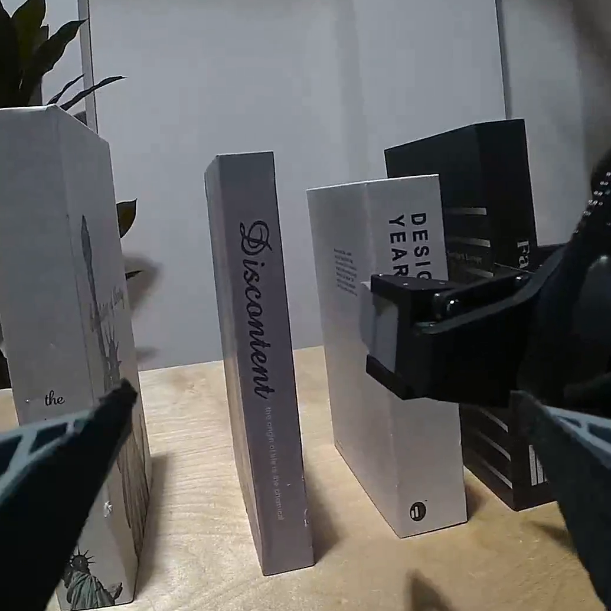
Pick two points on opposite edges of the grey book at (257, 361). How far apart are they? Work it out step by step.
Actual size ~ 23.8 cm
Opposite edges: (237, 154), (279, 572)
Size in pixels = sqrt((279 - 237)**2 + (572 - 154)**2) = 420 px
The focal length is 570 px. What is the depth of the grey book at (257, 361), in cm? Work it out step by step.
Distance from the camera = focal length * actual size / size in pixels = 570 * 23.8 / 420 = 32.3 cm
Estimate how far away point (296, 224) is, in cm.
188.7
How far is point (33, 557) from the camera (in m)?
0.080
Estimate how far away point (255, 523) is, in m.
0.327
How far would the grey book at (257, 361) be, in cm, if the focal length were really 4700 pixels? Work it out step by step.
Distance from the camera = focal length * actual size / size in pixels = 4700 * 23.8 / 420 = 266.3 cm
